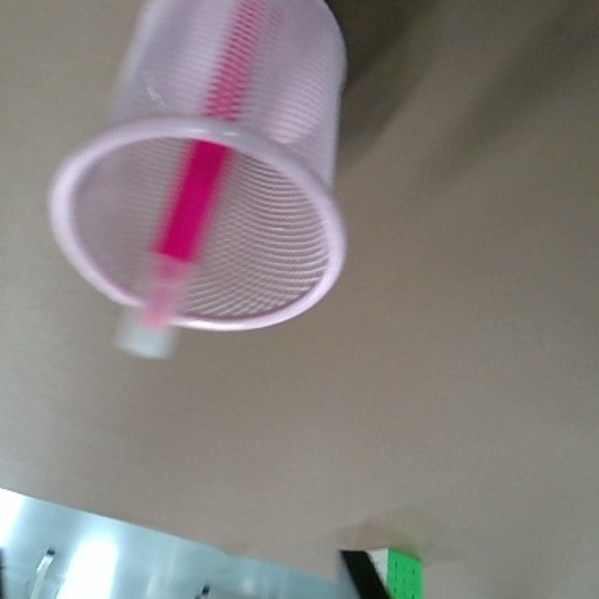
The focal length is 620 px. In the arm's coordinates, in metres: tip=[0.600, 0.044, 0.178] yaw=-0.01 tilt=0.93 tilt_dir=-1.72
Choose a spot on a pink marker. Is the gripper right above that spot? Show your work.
Pink marker: pixel (195, 215)
Where the gripper would land: (238, 236)
Gap right in the image ≈ -0.013 m
Gap up in the image ≈ 0.021 m
Image right, in the arm's axes = (cos(yaw), sin(yaw)) = (cos(-0.01), sin(-0.01)) = (1.000, -0.010)
Image up, in the arm's axes = (-sin(yaw), cos(yaw)) = (0.010, 1.000)
Move = gap right * image right + gap up * image up = -0.013 * (1.000, -0.010) + 0.021 * (0.010, 1.000) = (-0.013, 0.021) m
Target = tip + move = (0.600, 0.044) + (-0.013, 0.021) = (0.587, 0.065) m
Length of the move = sqrt((-0.013)^2 + 0.021^2) = 0.025 m
Lined up (within 0.02 m)? 0.025 >= 0.02, so no
